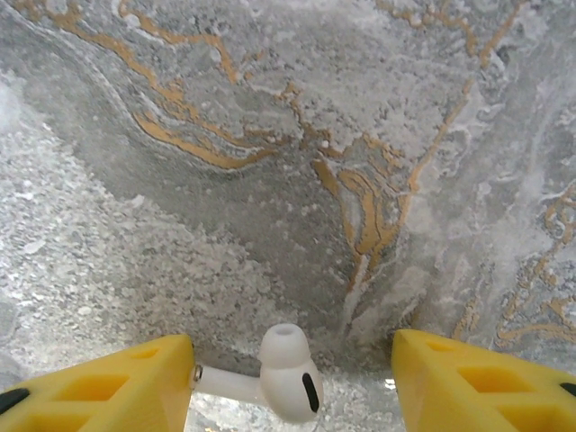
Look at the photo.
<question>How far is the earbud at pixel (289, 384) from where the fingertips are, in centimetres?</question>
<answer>Close to 1.2 centimetres.</answer>
